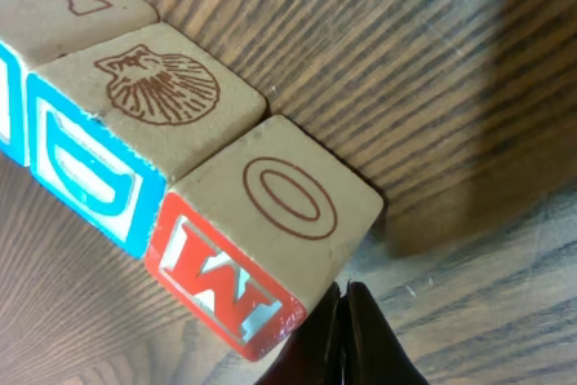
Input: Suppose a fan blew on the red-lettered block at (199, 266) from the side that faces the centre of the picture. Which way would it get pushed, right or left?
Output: left
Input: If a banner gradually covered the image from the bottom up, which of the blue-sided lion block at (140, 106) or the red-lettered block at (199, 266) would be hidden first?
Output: the red-lettered block
